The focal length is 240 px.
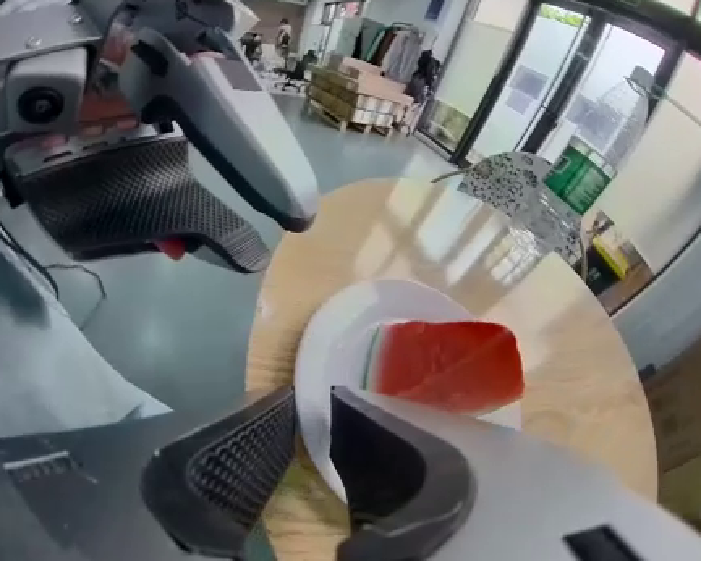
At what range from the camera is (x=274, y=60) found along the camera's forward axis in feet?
12.098

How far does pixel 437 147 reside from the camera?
10.900 ft

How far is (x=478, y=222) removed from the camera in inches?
13.58

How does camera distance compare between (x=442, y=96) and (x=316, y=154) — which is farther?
(x=442, y=96)

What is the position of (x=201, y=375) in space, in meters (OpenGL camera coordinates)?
(-0.547, -0.369, -0.780)

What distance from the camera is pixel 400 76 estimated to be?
268.1cm

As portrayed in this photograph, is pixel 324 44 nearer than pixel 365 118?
No

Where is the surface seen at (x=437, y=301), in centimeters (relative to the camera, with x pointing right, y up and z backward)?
(6.6, -1.6, -18.5)

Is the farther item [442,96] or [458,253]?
[442,96]

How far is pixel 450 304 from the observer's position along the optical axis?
18.7cm

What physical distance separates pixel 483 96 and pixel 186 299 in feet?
12.113

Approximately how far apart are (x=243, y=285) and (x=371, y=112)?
2.591 meters

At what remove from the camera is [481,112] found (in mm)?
2523

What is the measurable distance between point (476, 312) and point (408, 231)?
10.3 centimetres

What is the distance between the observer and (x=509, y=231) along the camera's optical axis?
37.3 centimetres

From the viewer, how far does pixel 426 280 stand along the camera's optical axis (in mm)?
210

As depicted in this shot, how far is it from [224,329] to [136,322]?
15.13 inches
